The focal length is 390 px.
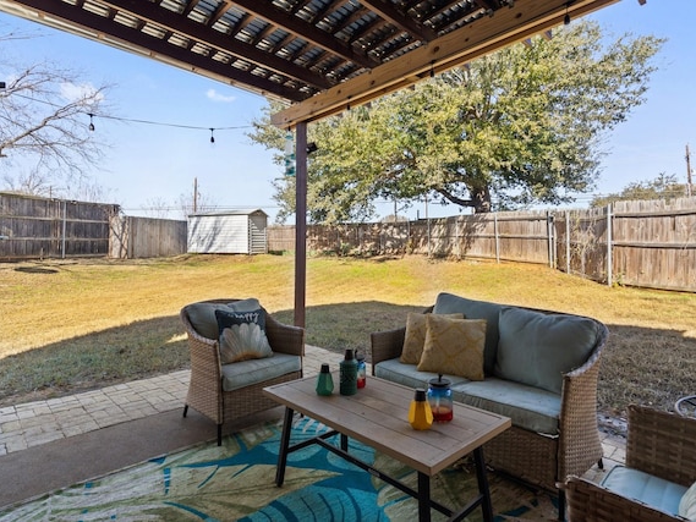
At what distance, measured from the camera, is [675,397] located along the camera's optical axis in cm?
288

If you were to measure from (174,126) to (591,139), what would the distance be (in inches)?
405

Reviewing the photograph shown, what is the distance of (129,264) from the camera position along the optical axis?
1055 centimetres

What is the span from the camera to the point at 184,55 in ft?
10.7

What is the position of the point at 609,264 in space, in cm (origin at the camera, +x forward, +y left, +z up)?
(663, -454, -7)

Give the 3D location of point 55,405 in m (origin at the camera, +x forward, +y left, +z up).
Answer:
(3.09, 2.22, -1.10)

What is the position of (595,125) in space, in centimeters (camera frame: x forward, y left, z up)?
(1034, -668, 366)

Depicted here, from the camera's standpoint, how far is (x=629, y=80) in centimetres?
993

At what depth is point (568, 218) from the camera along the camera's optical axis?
25.2 feet

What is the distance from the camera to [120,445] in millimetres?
2480

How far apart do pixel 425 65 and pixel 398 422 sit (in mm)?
2449

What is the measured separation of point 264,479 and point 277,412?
0.88 meters

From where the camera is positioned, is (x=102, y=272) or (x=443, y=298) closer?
(x=443, y=298)

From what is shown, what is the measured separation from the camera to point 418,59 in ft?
9.46

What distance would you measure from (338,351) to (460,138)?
812cm

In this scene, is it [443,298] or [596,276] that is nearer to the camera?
[443,298]

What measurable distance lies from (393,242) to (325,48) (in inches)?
361

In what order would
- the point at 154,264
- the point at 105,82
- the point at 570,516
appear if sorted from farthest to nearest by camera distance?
the point at 154,264
the point at 105,82
the point at 570,516

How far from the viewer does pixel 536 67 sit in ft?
31.3

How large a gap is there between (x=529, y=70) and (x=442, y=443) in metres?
10.7

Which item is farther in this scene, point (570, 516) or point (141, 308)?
point (141, 308)

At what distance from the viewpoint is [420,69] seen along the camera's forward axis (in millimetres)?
2890

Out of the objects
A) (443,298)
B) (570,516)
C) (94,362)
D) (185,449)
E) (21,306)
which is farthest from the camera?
(21,306)
